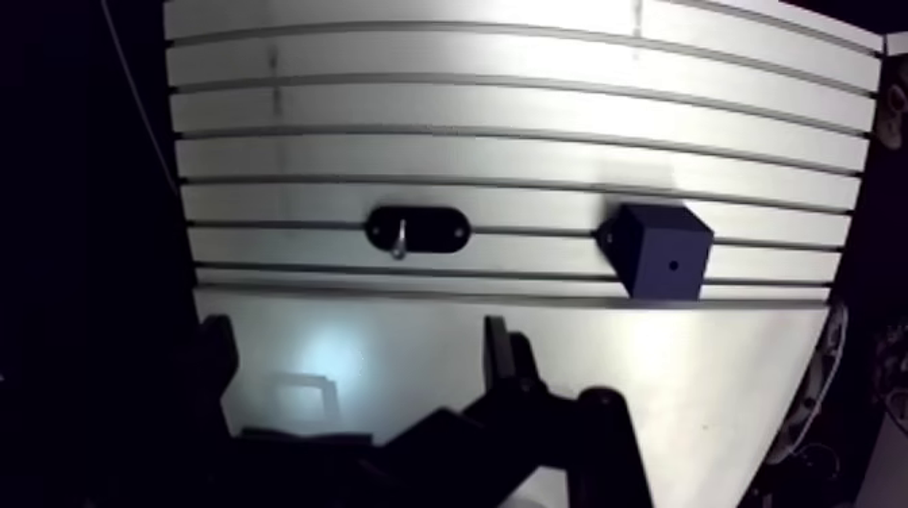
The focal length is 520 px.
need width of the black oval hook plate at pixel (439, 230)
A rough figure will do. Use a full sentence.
Side to side, the width of the black oval hook plate at pixel (439, 230) is about 44 mm.
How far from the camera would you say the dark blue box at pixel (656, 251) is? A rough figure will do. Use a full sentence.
The dark blue box at pixel (656, 251) has a depth from the camera of 453 mm.
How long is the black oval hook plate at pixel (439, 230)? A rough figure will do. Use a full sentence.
Along its longest axis, the black oval hook plate at pixel (439, 230) measures 105 mm.
